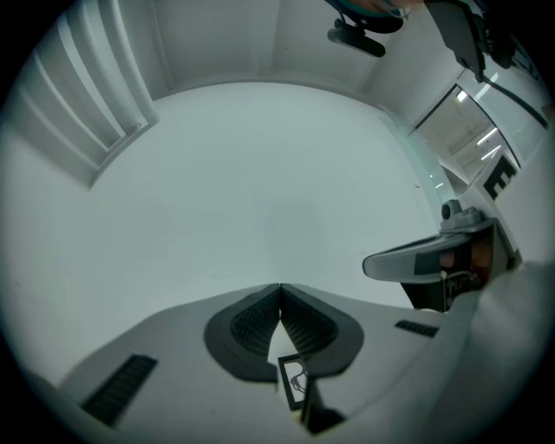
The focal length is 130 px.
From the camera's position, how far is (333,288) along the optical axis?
389 millimetres

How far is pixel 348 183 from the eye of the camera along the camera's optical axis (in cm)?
51.2

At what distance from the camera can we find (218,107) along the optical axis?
574mm

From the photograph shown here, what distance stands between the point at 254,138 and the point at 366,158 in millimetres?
583

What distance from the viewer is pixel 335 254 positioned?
42.1 cm

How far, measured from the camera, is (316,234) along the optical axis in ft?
1.421

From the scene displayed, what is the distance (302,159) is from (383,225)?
459mm

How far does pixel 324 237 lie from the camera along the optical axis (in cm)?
43.4

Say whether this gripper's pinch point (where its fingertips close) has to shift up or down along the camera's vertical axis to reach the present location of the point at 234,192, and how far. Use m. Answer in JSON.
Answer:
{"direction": "up", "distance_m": 0.153}

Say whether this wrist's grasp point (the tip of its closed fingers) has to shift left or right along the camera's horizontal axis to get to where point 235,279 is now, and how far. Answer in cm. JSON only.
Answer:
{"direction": "left", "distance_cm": 13.0}

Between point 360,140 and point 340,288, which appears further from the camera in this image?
point 360,140

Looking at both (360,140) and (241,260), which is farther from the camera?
(360,140)

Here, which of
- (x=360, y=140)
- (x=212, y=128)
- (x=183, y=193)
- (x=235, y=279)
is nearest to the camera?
(x=235, y=279)

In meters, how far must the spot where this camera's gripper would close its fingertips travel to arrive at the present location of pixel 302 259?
0.311

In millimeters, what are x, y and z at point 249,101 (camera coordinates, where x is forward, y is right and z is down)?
(621, -168, -739)

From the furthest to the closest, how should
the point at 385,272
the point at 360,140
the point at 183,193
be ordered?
the point at 360,140 → the point at 183,193 → the point at 385,272

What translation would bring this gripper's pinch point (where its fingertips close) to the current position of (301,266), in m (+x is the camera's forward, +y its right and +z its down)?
(0.288, 0.069, 0.089)

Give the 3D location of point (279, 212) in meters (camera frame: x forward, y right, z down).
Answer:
(0.438, 0.009, -0.033)

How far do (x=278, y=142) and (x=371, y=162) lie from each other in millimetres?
503

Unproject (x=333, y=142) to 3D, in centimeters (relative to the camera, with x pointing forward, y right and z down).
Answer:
(57.8, 28.9, -40.5)

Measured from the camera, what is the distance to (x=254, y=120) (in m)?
0.562

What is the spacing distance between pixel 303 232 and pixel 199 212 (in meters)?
0.350

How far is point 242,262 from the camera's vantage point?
374mm

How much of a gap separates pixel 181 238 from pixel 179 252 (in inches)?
1.74

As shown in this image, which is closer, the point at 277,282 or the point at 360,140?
the point at 277,282

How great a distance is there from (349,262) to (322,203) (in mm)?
237

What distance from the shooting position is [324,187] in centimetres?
48.9
